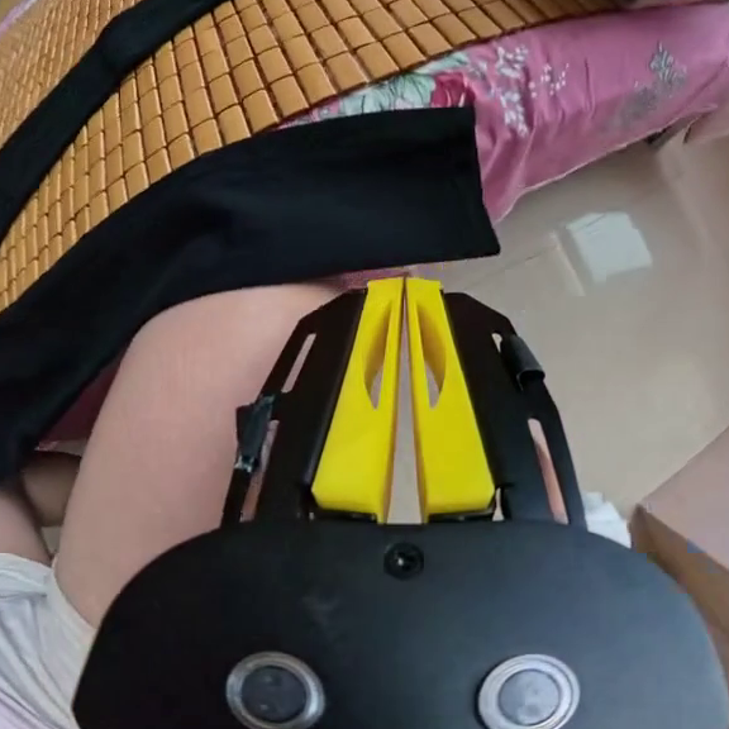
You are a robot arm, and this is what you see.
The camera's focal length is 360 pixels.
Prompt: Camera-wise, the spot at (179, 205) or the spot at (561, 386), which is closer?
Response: The spot at (179, 205).

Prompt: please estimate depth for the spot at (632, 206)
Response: 25.9 inches.

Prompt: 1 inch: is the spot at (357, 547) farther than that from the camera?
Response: Yes.

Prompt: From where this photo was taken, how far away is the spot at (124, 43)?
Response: 9.0 inches.

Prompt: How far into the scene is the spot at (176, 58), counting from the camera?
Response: 9.3 inches.

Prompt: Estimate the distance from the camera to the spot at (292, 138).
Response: 8.4 inches.

